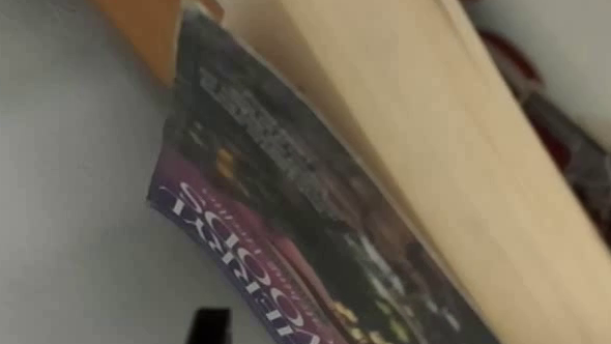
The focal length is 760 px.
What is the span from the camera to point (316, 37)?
5.68 inches

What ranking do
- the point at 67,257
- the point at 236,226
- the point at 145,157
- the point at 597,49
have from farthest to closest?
the point at 145,157 > the point at 67,257 > the point at 236,226 > the point at 597,49

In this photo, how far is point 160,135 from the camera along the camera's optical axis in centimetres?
37.2

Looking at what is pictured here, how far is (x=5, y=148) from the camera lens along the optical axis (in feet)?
1.14

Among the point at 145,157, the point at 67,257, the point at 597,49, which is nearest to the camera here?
the point at 597,49

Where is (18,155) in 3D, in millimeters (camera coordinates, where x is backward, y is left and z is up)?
(-347, 131, 7)

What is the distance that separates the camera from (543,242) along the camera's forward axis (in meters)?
0.14

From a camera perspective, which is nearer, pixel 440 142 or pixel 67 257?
pixel 440 142

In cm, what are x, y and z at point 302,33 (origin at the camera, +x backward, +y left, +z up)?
(-14.4, 0.1, 2.6)

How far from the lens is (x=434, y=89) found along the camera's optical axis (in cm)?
14.5

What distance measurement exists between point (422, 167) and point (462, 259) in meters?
0.02

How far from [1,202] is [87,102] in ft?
0.22

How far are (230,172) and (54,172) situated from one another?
176 millimetres

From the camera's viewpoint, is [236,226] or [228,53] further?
[236,226]

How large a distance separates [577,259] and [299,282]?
9.0 centimetres

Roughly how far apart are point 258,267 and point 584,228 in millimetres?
118

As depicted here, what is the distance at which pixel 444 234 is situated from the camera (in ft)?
0.47

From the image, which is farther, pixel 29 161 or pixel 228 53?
pixel 29 161

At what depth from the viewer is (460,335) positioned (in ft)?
0.51

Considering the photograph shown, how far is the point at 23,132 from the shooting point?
35.4 cm

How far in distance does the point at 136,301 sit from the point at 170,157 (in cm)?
11.8

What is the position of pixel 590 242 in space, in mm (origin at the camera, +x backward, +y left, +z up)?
(-143, -53, -13)

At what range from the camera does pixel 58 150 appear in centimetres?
35.4
